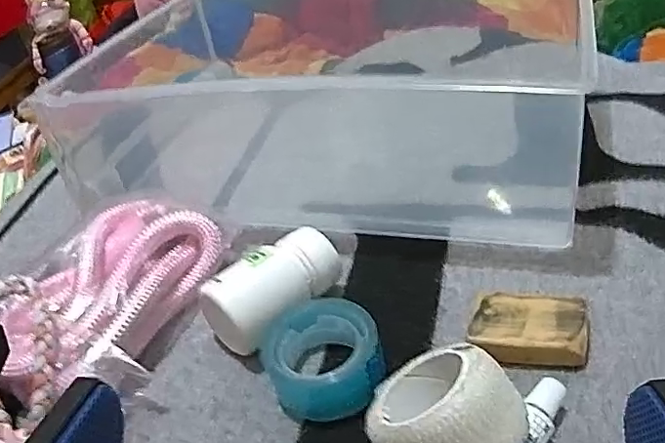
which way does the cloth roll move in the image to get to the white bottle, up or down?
up
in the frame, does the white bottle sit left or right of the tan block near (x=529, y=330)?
left
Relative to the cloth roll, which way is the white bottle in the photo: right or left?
left
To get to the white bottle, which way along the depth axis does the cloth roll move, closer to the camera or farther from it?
farther
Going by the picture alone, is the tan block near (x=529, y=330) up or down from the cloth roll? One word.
up
